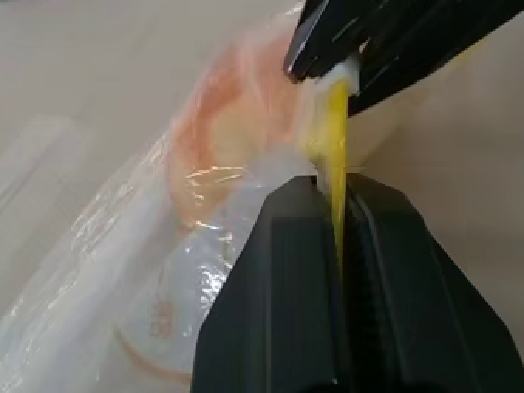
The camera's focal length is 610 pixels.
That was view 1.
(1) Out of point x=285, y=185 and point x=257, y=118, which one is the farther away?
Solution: point x=257, y=118
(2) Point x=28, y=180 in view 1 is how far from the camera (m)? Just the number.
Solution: 0.29
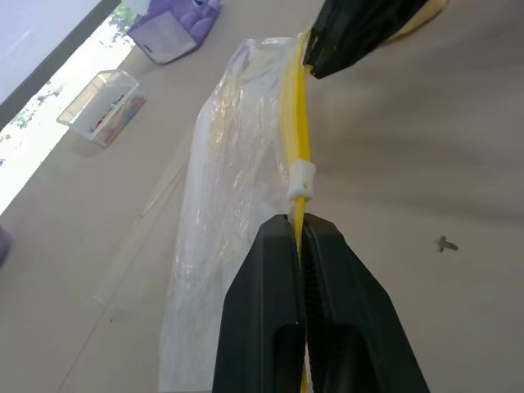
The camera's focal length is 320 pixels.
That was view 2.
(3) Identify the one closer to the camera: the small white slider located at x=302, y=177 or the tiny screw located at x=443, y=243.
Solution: small white slider
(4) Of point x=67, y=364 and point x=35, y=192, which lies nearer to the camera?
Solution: point x=67, y=364
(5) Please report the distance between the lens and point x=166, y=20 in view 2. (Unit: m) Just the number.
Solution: 0.40
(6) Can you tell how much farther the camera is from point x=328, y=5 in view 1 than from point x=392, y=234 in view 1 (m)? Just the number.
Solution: 0.04
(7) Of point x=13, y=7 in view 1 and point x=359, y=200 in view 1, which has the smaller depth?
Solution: point x=359, y=200 in view 1
